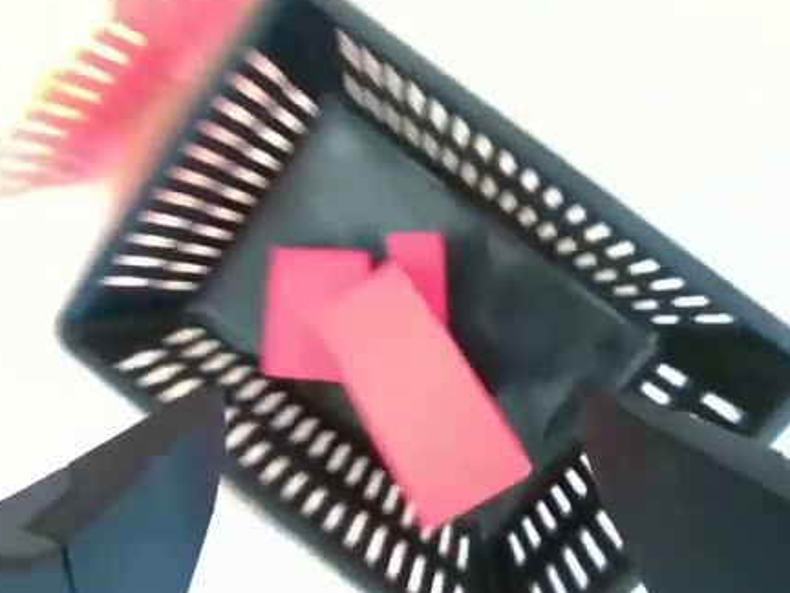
Prompt: What direction, left or right, puts the gripper in line with the black basket @ (x=335, y=143)?
Response: left

Prompt: do i go right to grab the red block @ (x=436, y=425)?
Response: yes

Prompt: wrist cam says up or down from the tool axis for the black basket @ (x=335, y=143)?
Response: up

Prompt: How far must I push the gripper forward so the fingertips line up with the red block @ (x=436, y=425)? Give it in centimeters. Just the number.
Response: 3.1

Prompt: Tell me the up/down offset of the red block @ (x=436, y=425) relative to the end effector's line of sight in the wrist image. Give it in centimeters. Just the number. Positive means down.
Response: 2.1

